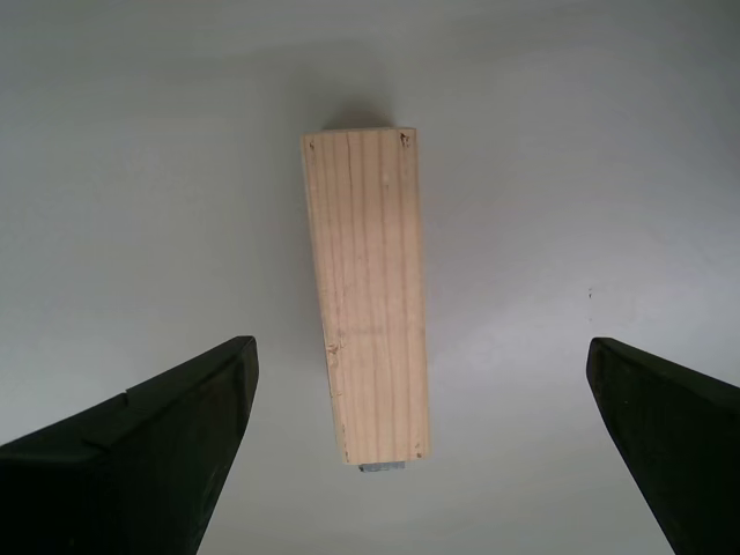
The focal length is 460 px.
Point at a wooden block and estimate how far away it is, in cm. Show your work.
Location: (361, 172)
Opposite edges: (319, 299), (422, 291)
Apparent span = sqrt((422 - 319)^2 + (299 - 291)^2) = 103 px
Actual span: about 3.4 cm
Depth = focal length * actual span / apparent span = 460 * 3.4 / 103 = 15.2 cm
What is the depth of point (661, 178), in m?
0.205
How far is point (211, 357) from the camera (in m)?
0.091
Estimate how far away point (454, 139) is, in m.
0.195
